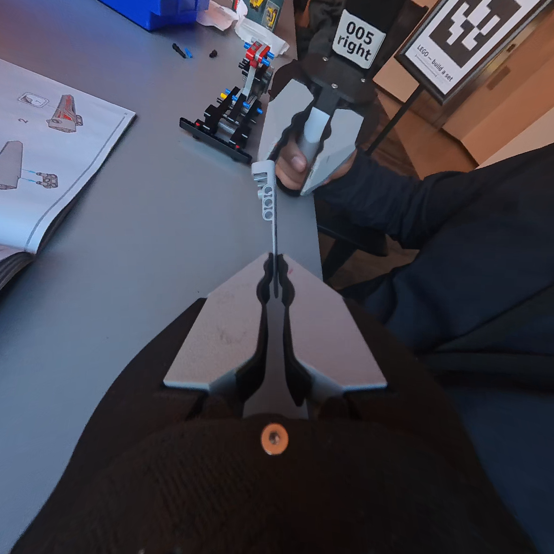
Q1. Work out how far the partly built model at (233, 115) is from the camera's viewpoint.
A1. 11.5in

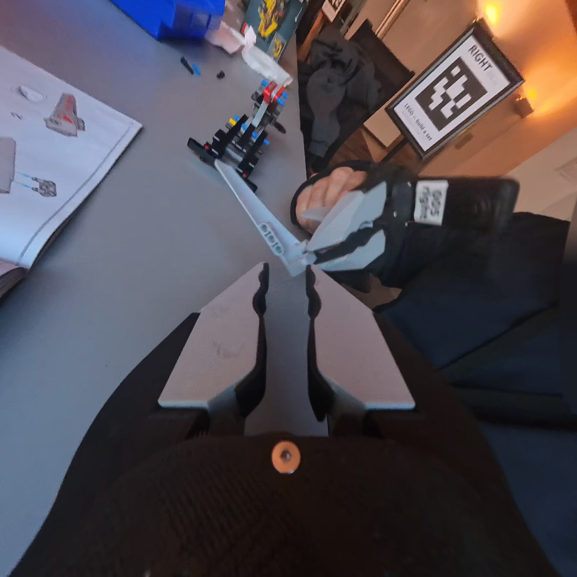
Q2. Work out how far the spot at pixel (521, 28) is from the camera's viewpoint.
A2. 156.8in

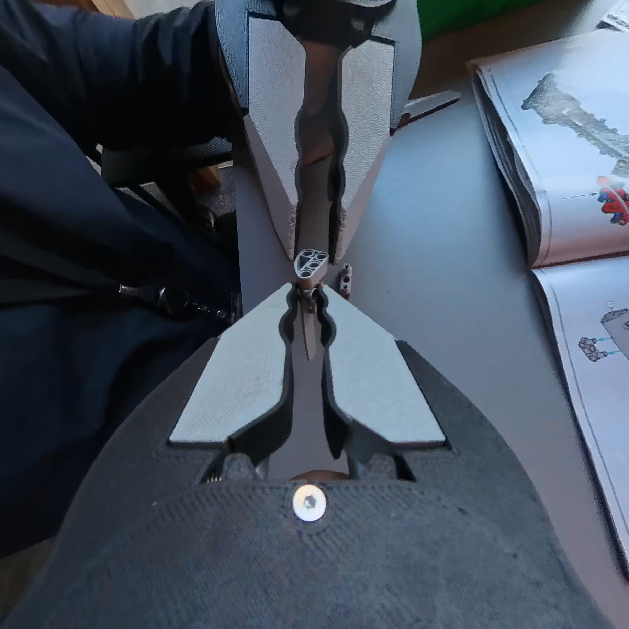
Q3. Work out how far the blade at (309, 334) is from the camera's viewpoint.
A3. 6.2in

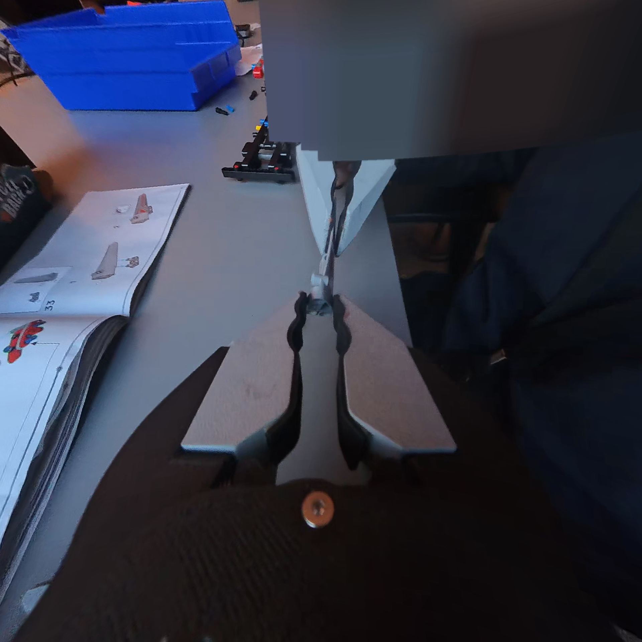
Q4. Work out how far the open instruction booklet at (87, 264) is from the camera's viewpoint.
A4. 10.0in

